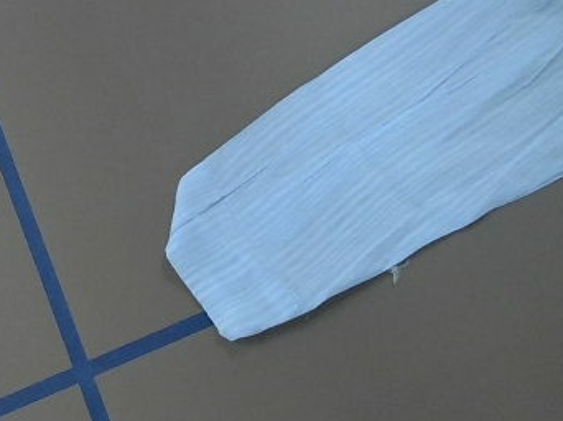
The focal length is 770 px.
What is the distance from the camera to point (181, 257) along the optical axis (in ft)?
1.496

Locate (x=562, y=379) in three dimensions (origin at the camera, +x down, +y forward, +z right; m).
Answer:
(0.094, 0.447, 0.155)

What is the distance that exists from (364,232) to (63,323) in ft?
0.616

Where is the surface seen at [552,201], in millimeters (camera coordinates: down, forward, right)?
(-5, 470, 157)

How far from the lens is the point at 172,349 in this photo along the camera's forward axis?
44.7 centimetres

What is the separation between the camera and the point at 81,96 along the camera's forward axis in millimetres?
483

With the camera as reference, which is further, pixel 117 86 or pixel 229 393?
pixel 117 86

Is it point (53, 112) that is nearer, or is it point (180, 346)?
point (180, 346)

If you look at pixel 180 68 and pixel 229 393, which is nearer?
pixel 229 393

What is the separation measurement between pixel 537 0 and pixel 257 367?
0.285 m

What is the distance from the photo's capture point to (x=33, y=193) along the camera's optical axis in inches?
18.41

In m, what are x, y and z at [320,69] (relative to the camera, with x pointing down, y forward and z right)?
(-0.088, 0.488, 0.024)

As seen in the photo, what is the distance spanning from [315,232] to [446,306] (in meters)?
0.086

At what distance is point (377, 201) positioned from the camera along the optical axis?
0.466 metres

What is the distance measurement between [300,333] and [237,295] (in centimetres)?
4.2

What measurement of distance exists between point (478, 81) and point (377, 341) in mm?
170

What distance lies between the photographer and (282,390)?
1.454 feet

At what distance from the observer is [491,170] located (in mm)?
471

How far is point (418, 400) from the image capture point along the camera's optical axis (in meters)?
0.443

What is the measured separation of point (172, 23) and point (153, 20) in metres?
0.012

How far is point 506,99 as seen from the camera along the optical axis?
1.582 ft
